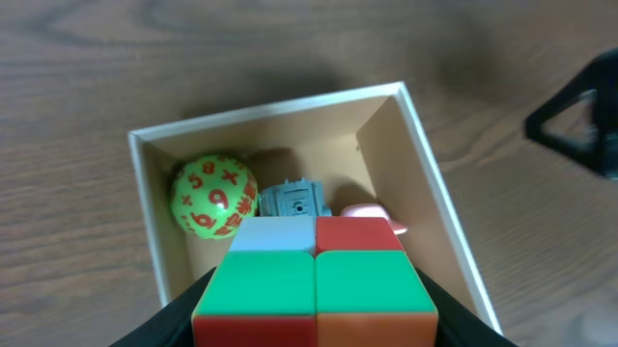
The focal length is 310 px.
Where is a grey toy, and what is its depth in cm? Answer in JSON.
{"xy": [294, 200], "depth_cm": 22.3}
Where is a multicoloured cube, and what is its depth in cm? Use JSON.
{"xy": [314, 283], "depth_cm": 7.0}
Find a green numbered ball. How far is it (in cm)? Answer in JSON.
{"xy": [214, 196], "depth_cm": 21.4}
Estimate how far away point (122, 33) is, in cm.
30.2
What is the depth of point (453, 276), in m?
0.220
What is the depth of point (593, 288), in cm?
33.6
